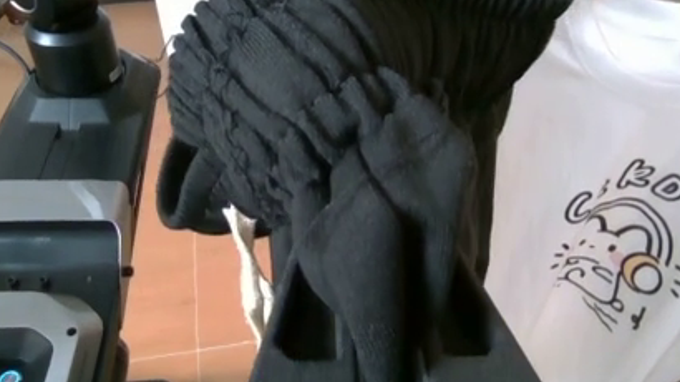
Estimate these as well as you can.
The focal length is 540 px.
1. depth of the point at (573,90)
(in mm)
520 mm
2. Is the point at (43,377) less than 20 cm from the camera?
no
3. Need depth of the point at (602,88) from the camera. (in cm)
50.7 cm
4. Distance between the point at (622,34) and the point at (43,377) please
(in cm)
55.8 cm
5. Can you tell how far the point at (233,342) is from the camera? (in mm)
1341 mm
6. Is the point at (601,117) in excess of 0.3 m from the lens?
yes
